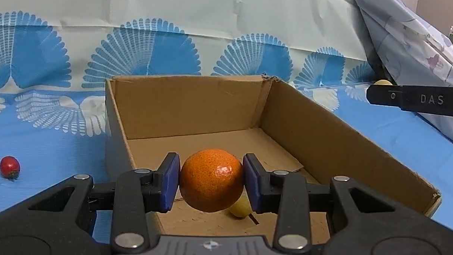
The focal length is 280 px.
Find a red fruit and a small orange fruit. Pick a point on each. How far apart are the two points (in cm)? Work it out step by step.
Red fruit: at (9, 167), depth ≈ 30.0 cm
Small orange fruit: at (211, 177), depth ≈ 13.1 cm
Offset in the image plane ≈ 28.6 cm
Depth offset = 30.0 - 13.1 = 16.9 cm
Distance = √(offset in the image plane² + depth offset²) = √(28.6² + 16.9²) = 33.2 cm
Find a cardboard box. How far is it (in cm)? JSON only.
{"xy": [155, 116], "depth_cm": 41.4}
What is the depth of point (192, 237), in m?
0.062
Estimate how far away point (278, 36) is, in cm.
77.2
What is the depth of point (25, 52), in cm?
46.1
